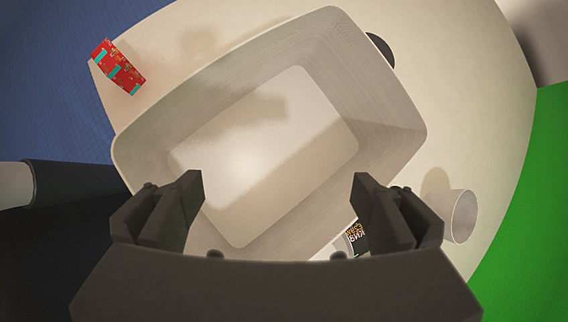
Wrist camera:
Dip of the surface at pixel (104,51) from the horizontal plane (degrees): 0
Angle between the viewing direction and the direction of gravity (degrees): 12
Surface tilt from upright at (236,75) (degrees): 0
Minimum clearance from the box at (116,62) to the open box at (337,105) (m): 0.11
